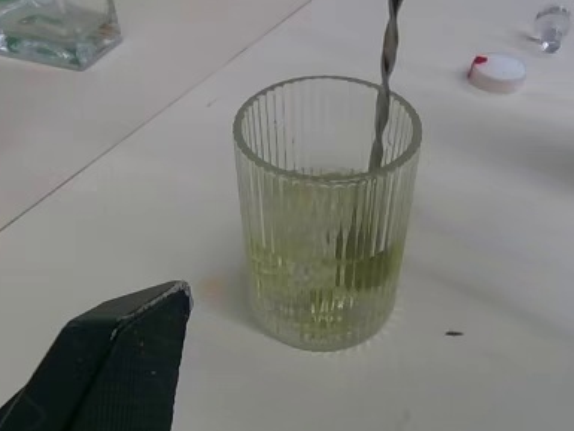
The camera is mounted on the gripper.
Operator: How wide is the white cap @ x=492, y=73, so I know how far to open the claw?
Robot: About 3.9 centimeters.
